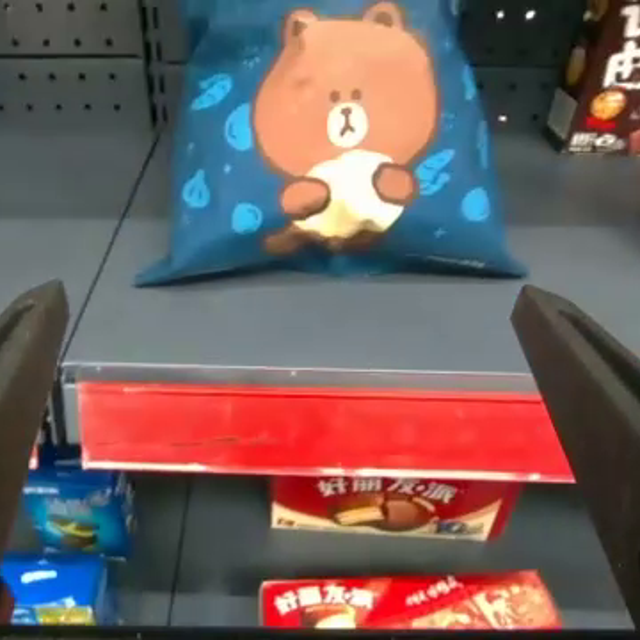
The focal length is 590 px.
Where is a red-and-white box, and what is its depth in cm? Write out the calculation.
Location: (498, 601)
Edges: (262, 600), (552, 600)
Span in pixels = 552 − 262 = 290 px
Real span ≈ 23.5 cm
Depth = focal length × real span / span in pixels = 590 × 23.5 / 290 = 47.8 cm
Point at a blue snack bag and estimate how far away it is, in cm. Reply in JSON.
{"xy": [336, 180], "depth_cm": 24.1}
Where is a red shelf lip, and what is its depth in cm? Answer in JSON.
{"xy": [269, 429], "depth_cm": 25.4}
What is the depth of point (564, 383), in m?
0.103
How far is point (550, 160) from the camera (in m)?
0.411
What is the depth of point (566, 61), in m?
0.410
